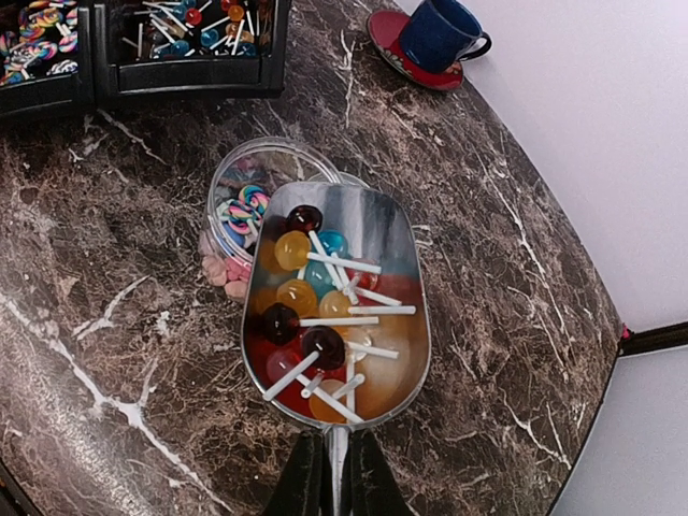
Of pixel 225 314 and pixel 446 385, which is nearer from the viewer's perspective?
pixel 225 314

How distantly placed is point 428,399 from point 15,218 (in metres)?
0.38

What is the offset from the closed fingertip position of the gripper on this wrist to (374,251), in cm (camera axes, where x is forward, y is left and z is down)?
(5.6, -1.6, -5.5)

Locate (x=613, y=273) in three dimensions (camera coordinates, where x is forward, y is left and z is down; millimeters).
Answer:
(511, -484, 26)

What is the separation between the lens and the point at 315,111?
0.36 metres

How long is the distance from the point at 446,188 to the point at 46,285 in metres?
0.40

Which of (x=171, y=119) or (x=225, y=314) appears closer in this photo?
(x=225, y=314)

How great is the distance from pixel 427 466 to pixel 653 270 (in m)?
0.50

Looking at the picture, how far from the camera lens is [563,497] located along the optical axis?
0.38 metres

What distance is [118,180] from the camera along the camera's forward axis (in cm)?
25.7

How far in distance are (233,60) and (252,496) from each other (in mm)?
298

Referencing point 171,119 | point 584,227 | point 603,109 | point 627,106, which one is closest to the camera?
point 171,119

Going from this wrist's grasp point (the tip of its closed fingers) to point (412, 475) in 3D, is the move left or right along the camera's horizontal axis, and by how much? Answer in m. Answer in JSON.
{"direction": "right", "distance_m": 0.069}

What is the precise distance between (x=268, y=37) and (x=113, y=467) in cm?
30.8

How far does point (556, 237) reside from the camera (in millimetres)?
475

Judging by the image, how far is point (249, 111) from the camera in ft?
1.07

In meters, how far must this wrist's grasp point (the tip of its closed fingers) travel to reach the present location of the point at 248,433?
0.18

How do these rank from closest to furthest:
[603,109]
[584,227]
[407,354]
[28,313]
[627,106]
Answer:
[407,354], [28,313], [627,106], [603,109], [584,227]

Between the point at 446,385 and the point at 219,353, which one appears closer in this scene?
the point at 219,353

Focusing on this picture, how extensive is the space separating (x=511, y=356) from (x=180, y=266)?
0.35 m

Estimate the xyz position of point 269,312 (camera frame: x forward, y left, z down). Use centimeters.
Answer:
(12.3, 2.2, 1.8)

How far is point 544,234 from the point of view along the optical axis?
46.2 cm

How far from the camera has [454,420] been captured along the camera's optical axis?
1.033 ft

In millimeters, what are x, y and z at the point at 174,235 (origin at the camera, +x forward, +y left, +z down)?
(265, 122, -17)

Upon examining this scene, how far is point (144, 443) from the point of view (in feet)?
0.69

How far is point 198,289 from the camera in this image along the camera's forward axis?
26.1 cm

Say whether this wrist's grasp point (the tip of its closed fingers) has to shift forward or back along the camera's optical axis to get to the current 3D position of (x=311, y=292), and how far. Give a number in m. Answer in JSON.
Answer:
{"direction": "forward", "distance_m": 0.041}
